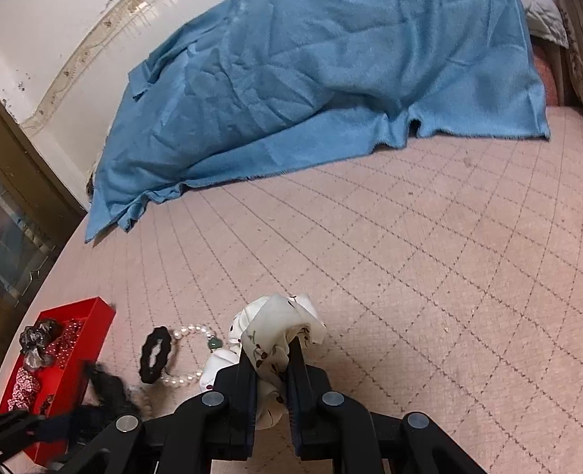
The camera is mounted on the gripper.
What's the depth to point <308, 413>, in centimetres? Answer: ~6.8 cm
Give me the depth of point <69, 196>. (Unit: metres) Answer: ~0.992 m
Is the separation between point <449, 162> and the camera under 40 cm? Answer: yes
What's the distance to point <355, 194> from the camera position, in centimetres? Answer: ~29.7 cm
